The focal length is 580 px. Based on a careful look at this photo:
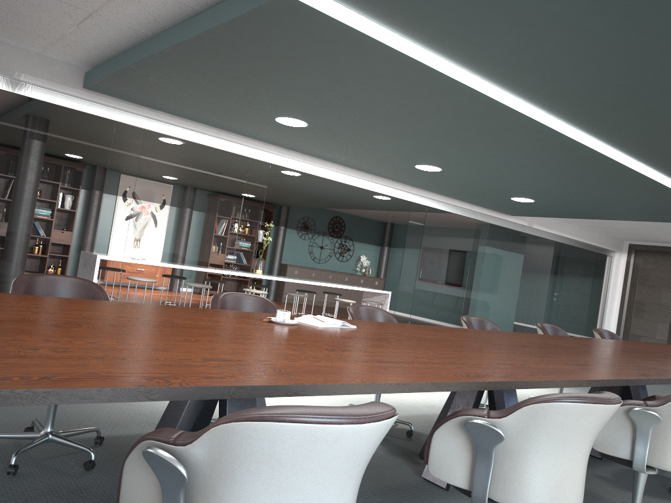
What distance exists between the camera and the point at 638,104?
9.51 ft

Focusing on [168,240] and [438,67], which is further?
[168,240]

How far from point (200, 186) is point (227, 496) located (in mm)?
4425

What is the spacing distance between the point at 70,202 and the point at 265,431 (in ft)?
13.5

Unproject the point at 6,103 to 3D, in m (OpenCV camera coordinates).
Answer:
(-2.38, -1.07, 4.21)

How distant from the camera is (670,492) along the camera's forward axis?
336cm

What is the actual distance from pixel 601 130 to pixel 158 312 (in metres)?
2.70

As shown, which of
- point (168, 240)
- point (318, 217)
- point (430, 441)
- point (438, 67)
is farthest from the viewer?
point (318, 217)

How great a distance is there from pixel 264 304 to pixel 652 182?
3.28 m

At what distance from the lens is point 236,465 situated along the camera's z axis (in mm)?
1015

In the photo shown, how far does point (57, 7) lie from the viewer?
3262mm

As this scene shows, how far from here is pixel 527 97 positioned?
3.06m

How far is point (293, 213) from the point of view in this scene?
13.0 metres

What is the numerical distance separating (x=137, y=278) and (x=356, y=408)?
423 cm

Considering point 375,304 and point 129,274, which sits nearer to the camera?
point 129,274

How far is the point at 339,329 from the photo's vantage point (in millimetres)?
2786

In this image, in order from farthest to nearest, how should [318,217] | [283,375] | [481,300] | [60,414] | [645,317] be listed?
[318,217] > [645,317] > [481,300] > [60,414] > [283,375]

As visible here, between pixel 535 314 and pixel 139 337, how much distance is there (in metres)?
8.01

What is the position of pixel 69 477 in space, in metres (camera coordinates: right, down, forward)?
(-1.07, 0.91, 2.34)

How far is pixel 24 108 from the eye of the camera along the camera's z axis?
429cm

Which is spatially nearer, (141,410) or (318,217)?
(141,410)

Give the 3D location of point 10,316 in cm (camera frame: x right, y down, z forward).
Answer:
(-98, 20, 175)

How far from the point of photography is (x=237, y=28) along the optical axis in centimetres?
273
